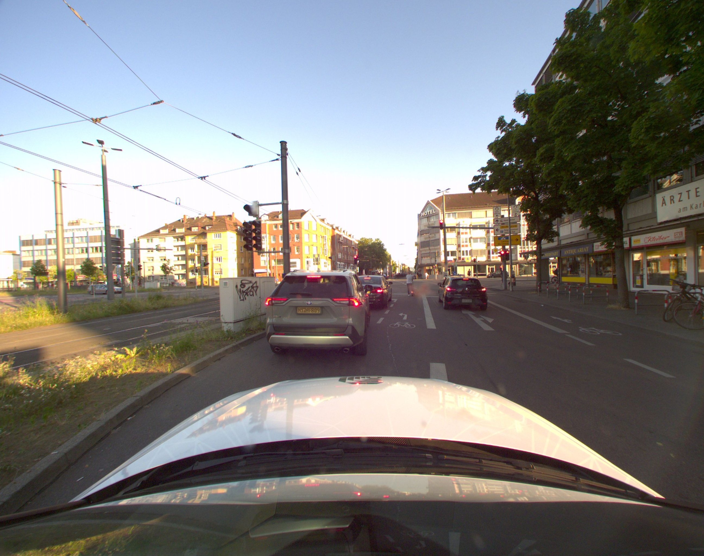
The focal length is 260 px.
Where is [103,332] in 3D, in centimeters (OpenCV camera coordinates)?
(-745, 163, 775)

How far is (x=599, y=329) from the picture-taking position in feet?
23.4

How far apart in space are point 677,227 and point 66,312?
1030 inches

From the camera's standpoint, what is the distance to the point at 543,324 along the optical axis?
7.85 meters

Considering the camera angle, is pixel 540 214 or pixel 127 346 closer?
pixel 127 346

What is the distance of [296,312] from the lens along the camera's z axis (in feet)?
14.5

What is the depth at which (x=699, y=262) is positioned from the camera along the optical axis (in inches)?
451

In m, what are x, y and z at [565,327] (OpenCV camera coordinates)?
(5.91, 1.42, 7.48)

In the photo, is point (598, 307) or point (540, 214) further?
point (540, 214)

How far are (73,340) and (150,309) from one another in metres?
7.13

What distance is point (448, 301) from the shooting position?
11.1 meters

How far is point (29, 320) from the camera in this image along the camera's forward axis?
10.4 m

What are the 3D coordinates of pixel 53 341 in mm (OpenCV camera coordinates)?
(-7911, 1668, 6862)

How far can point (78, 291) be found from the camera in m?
43.6

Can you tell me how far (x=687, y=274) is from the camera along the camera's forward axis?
38.6 feet

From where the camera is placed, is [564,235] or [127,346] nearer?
[127,346]

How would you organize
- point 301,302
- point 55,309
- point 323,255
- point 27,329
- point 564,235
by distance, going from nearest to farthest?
point 301,302, point 27,329, point 55,309, point 564,235, point 323,255

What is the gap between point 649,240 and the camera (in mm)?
11880

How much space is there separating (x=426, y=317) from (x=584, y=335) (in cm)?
422

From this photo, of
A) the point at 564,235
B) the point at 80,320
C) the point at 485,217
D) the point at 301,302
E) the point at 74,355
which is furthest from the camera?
the point at 485,217

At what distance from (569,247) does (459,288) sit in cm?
1281

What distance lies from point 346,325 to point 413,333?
3.15 m

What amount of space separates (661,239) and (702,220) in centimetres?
202
